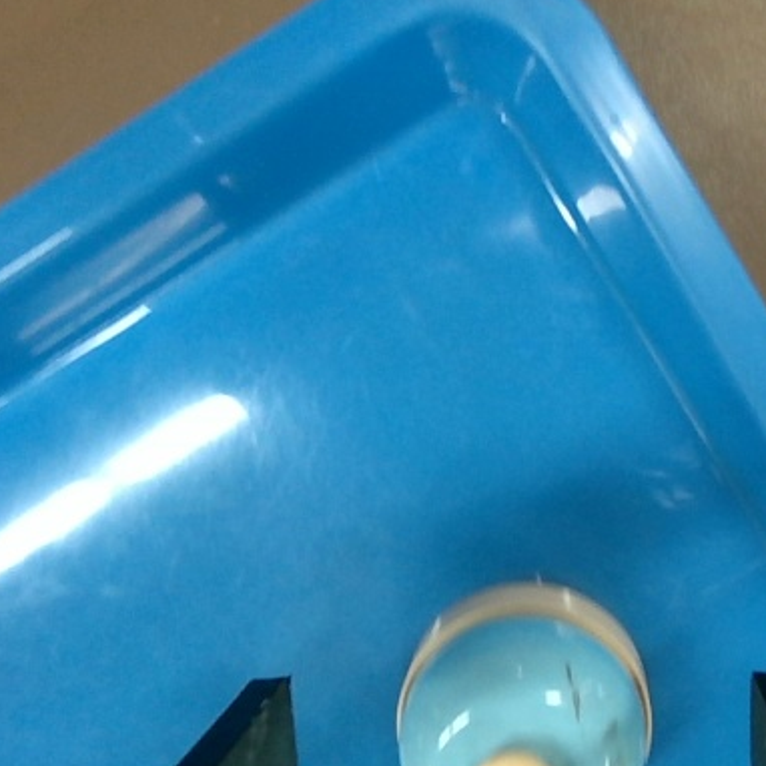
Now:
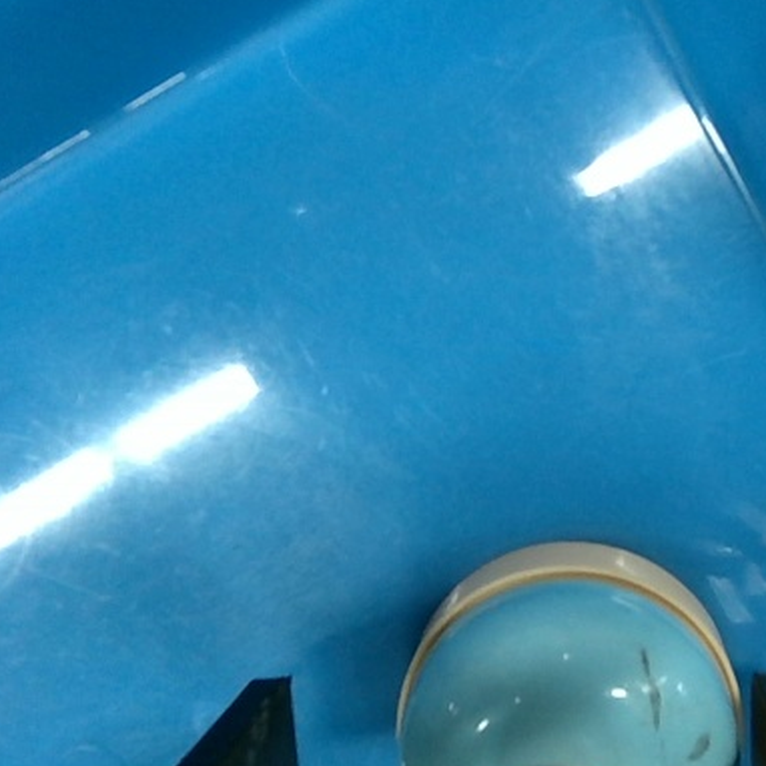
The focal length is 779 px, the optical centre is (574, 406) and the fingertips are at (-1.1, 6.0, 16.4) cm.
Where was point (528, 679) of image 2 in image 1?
[489, 692]
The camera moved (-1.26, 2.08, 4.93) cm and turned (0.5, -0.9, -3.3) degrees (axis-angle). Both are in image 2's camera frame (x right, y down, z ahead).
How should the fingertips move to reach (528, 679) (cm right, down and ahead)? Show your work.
In image 1: (489, 692)
Lens distortion: small
Without the rotation = (489, 692) rotated by (-0.5, 0.9, 3.3) degrees = (485, 694)
Disparity in x = 485 - 528 = -43 px
Pixels from centre = 485 - 574 = -89 px
Depth = (focal length · move right - pixels from centre · move ahead) / disparity = (779 · (-1.26) - (-89) · 4.93) / (-43) = (-981.54 - (-438.77)) / (-43) = -542.77 / (-43) = 12.6 cm
Right of the camera = (x - centre x) · depth / focal length = (528 - 574) · 12.6 / 779 = -0.7 cm
Down from the camera = (y - centre y) · depth / focal length = (679 - 406) · 12.6 / 779 = 4.4 cm
Offset = (right, down, depth) - fingertips = (-0.7, 4.4, 12.6) - (-1.1, 6.0, 16.4) = (0.4, -1.6, -3.8) cm
Between the fingers? no
